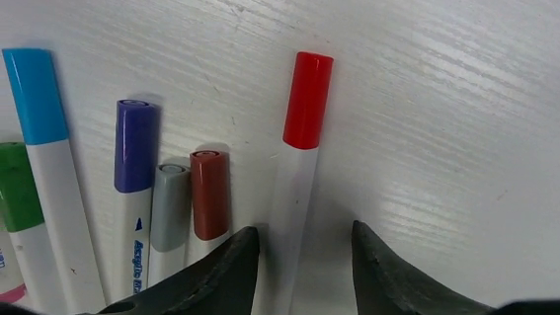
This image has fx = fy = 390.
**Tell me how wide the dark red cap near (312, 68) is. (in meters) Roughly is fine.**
0.01 meters

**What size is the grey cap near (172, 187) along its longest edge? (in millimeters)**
33 millimeters

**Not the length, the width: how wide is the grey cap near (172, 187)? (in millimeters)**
13 millimeters

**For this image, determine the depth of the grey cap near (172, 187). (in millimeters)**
138 millimeters

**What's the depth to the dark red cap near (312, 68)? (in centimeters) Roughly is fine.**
12 centimeters

